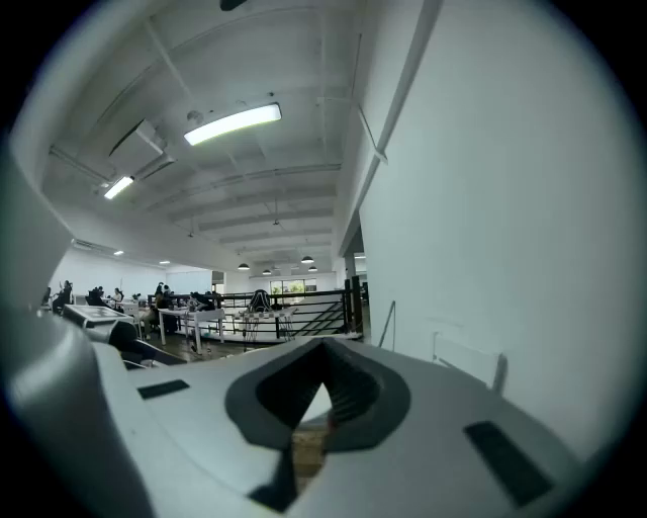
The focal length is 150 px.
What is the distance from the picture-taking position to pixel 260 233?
5.091 meters

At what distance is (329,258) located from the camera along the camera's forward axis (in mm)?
5648

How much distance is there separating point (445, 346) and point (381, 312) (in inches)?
34.94

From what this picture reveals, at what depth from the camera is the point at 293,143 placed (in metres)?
2.174

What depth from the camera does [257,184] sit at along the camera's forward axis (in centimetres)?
328.5

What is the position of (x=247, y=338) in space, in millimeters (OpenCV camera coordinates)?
(-1498, 1471, 2571)

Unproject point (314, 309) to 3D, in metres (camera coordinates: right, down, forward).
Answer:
(-0.216, 0.985, 3.095)

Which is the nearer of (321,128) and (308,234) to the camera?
(321,128)

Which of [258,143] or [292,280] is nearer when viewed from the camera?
[258,143]

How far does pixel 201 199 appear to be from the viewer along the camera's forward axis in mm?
3346

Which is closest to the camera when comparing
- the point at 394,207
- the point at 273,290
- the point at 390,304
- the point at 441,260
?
the point at 441,260

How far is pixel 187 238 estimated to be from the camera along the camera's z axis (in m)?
4.252

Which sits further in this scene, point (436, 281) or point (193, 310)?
point (193, 310)

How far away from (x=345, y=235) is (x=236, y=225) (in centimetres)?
371.4

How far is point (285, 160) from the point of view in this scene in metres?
2.510

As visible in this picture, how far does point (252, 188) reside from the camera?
3.387m

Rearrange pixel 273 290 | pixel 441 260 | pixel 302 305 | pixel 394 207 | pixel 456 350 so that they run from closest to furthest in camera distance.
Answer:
pixel 456 350 < pixel 441 260 < pixel 394 207 < pixel 302 305 < pixel 273 290

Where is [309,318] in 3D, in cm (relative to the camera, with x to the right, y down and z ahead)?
(-32.2, 117.7, 307.1)

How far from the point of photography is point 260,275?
203.93 inches

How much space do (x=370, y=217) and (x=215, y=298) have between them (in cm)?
325.7

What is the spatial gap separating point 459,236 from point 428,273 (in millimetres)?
265

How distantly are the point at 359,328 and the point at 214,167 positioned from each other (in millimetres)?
4185

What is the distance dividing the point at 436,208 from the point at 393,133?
66.9cm
